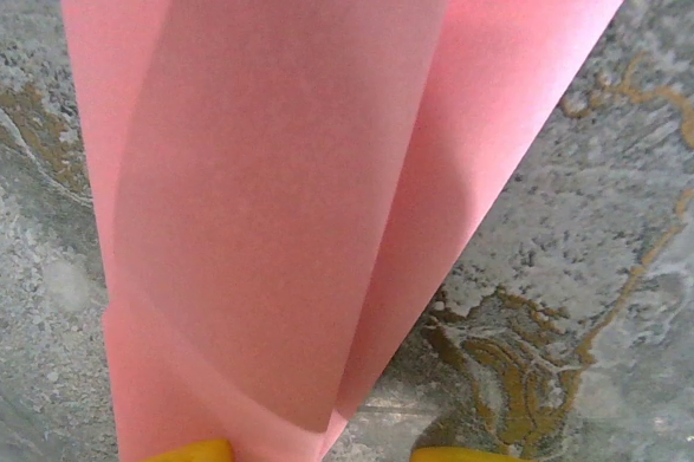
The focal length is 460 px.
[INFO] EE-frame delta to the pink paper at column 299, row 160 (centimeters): left by 1 / up by 6 / forward by 0
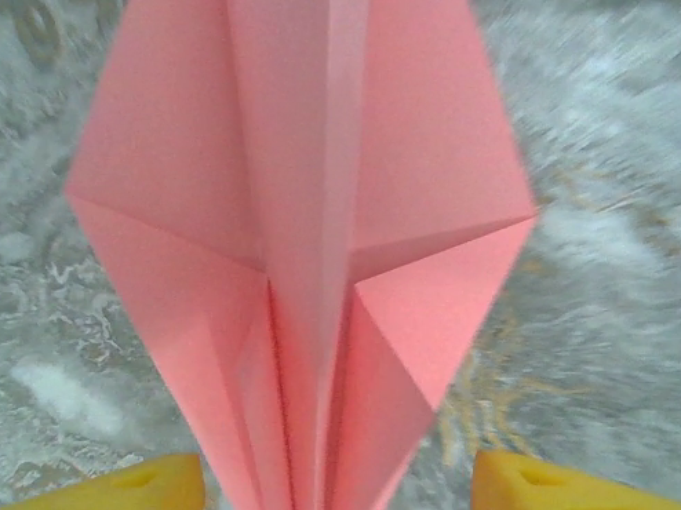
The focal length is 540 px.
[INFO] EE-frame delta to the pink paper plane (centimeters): left by 1 / up by 4 / forward by 5
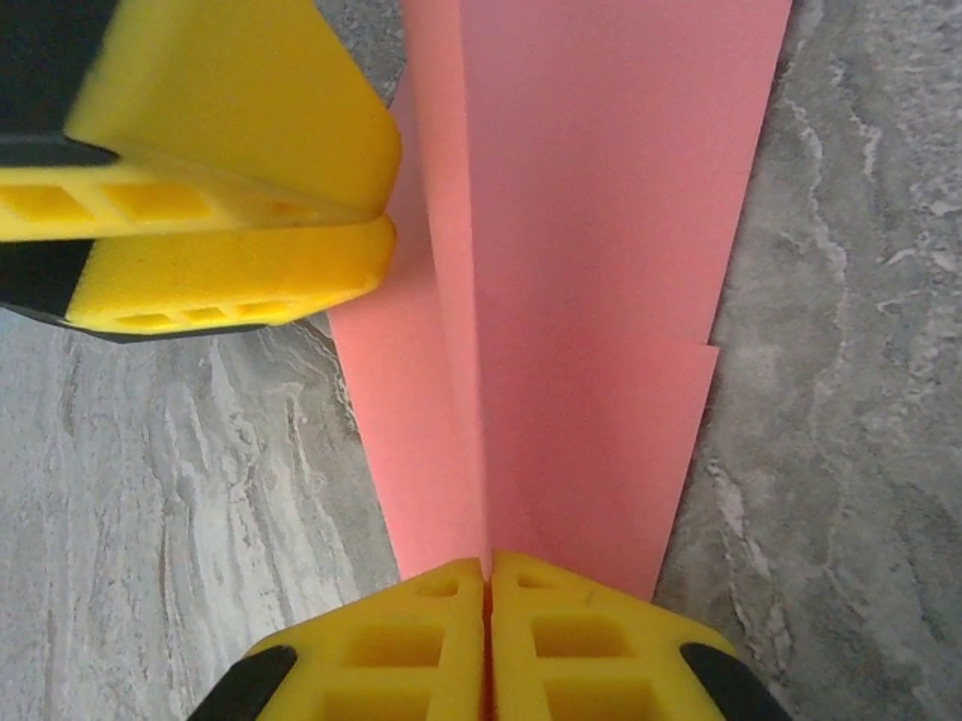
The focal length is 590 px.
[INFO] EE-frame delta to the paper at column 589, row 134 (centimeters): right by 2 / up by 6 / forward by 6
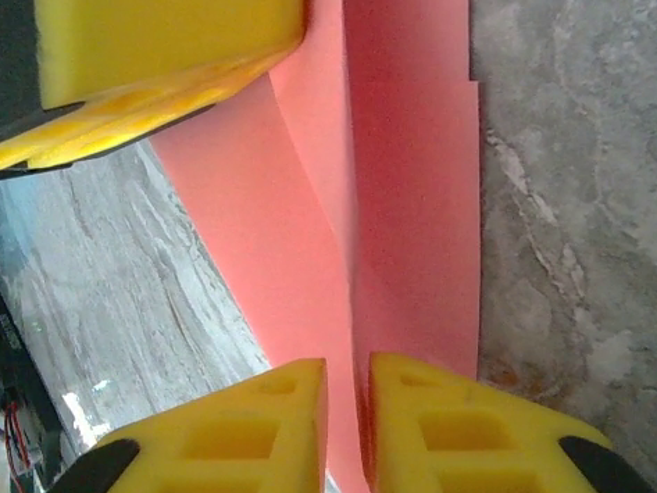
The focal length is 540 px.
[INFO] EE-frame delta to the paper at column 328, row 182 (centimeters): left by 0 / up by 2 / forward by 3
